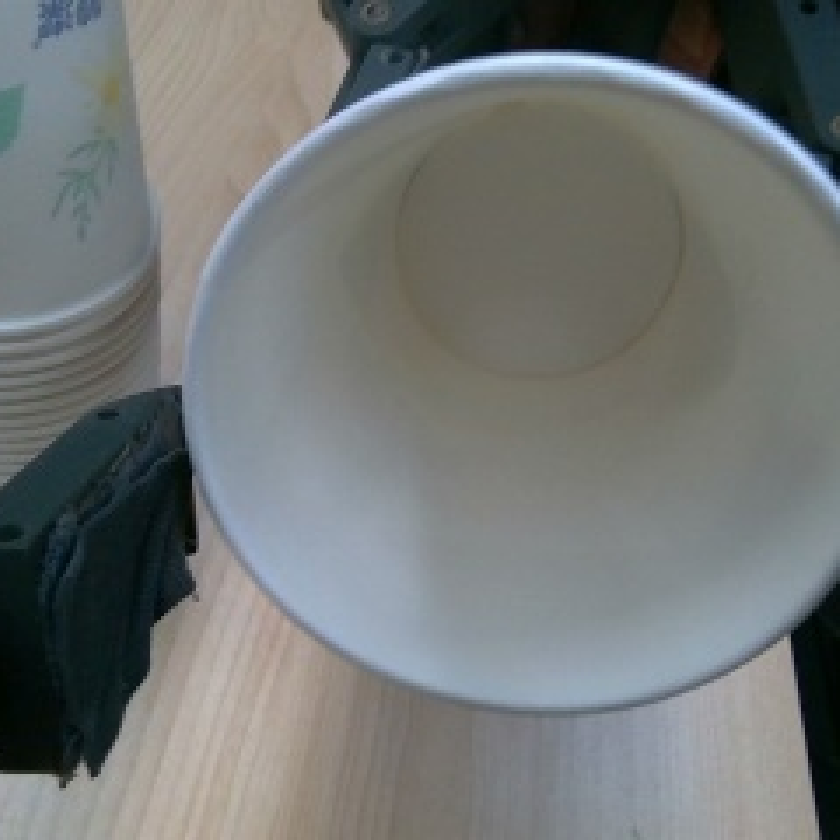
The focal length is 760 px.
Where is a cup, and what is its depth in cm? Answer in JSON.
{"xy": [544, 397], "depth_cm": 14.4}
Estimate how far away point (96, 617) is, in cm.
7.5
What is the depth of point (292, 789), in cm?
20.6
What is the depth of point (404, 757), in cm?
21.8
